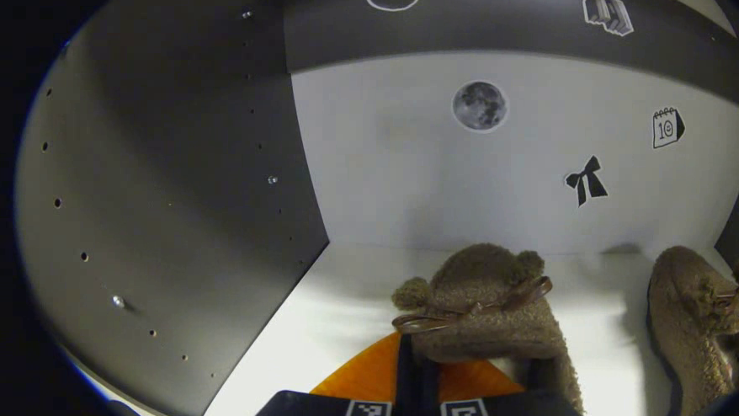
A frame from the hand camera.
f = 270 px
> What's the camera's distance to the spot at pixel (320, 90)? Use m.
0.202m
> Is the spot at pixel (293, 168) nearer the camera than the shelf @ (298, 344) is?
No
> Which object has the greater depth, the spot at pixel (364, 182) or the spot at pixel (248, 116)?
The spot at pixel (364, 182)
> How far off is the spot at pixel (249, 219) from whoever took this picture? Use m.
0.186m
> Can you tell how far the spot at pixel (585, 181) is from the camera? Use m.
0.166m
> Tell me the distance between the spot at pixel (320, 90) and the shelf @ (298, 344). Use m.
0.229m
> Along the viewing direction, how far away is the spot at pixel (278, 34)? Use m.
0.171m
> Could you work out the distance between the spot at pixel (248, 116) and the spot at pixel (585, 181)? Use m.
0.268m
